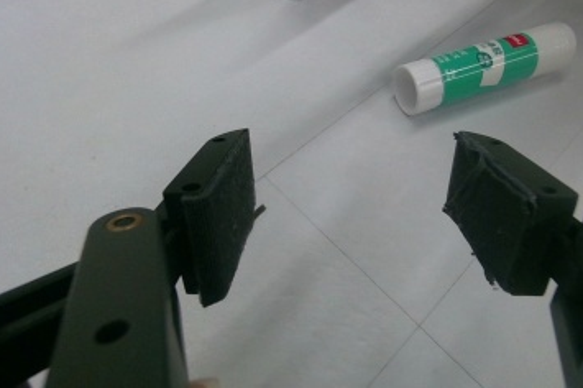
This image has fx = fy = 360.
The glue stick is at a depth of 16.9 centimetres.
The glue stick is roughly 2.3 centimetres across.
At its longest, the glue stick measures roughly 9.9 centimetres.
